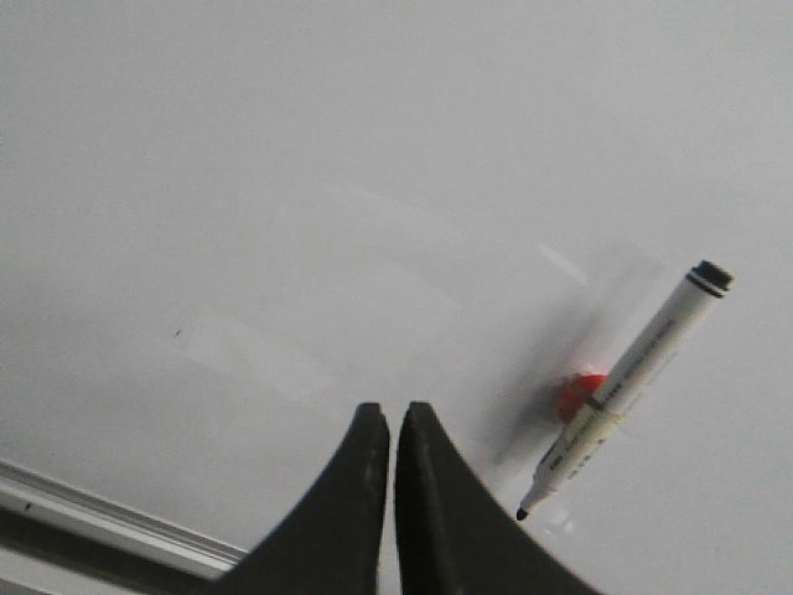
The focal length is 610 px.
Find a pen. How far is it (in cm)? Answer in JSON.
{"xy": [706, 284], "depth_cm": 23.1}
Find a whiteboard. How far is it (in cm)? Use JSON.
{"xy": [285, 213], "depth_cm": 22.0}
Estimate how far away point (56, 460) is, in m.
0.250
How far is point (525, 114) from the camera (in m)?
0.217
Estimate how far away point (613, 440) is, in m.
0.283
